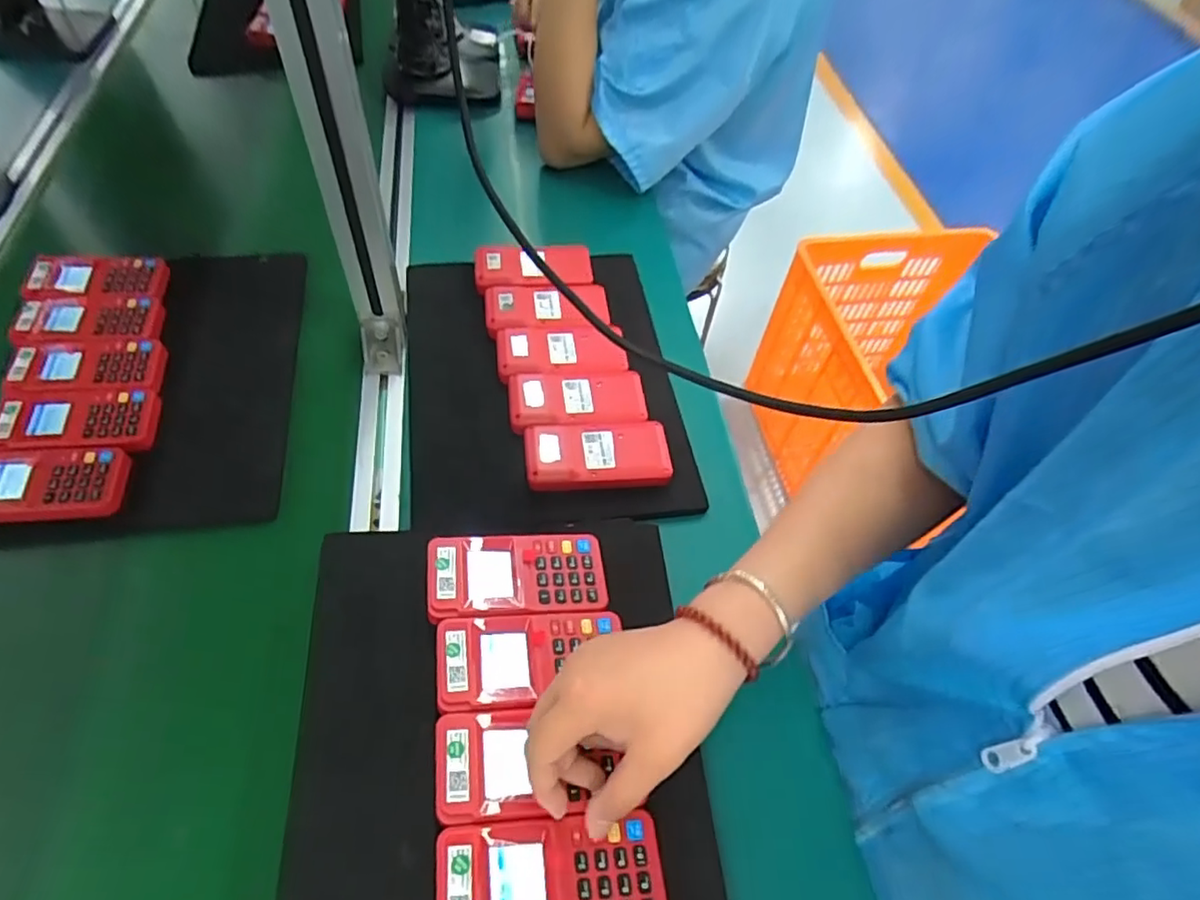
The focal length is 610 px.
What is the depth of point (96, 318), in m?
0.581
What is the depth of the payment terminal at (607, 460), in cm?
53.4
